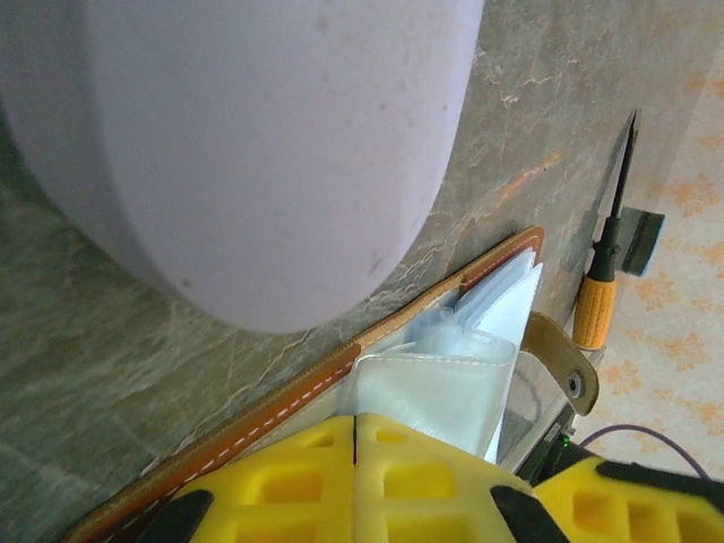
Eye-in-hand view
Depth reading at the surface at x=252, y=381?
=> 7.5 centimetres
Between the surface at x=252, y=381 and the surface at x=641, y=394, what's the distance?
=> 76.3 centimetres
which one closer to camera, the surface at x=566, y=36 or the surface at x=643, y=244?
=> the surface at x=566, y=36
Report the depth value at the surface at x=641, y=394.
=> 66.8 centimetres
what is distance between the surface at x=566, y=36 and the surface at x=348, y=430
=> 13.1 centimetres
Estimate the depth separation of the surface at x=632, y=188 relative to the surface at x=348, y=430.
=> 26.8 centimetres
